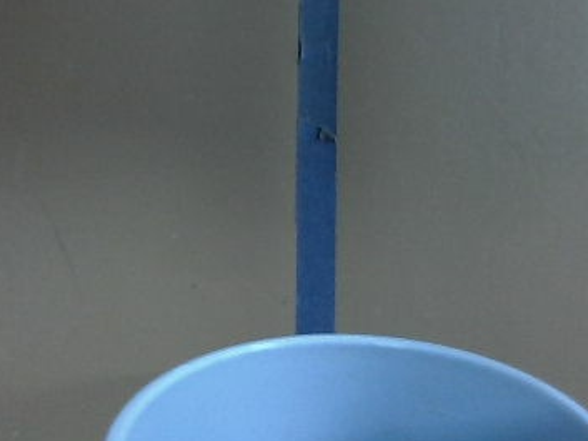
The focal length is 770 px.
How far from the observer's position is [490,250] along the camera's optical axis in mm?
200

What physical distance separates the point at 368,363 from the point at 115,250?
73mm

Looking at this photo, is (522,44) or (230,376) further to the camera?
(522,44)

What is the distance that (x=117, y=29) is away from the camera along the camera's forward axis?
0.188 m

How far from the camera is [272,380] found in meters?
0.149

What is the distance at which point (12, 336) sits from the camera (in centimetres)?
18.7

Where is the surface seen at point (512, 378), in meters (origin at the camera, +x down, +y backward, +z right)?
(0.031, -0.151, 0.042)

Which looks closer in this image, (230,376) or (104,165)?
(230,376)

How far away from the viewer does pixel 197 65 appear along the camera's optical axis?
191mm

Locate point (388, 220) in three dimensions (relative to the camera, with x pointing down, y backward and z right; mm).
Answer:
(0, -197, 24)

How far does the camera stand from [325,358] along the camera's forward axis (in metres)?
0.151

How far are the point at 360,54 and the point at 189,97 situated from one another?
45 mm

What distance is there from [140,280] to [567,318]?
0.361 ft

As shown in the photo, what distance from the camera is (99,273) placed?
18.9cm

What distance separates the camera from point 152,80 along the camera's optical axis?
0.190 m

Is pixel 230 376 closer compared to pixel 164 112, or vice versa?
pixel 230 376

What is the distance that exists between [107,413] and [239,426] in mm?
58

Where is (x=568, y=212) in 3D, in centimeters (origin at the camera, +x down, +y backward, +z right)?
(-0.2, -20.3, 7.2)

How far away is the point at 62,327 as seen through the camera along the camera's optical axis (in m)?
0.188

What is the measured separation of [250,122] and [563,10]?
0.087 metres

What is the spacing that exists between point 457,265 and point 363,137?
0.041 metres
